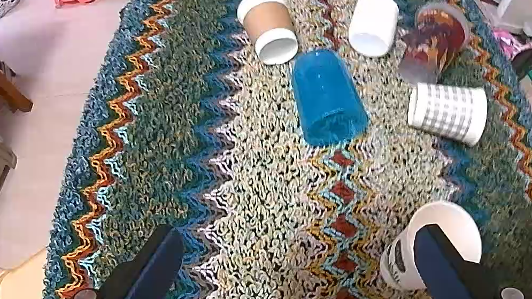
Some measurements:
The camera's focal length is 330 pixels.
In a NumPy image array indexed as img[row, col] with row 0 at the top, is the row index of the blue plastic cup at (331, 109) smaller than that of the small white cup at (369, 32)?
No
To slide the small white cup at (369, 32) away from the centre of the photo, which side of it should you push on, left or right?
Left
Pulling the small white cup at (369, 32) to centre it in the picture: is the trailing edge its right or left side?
Right
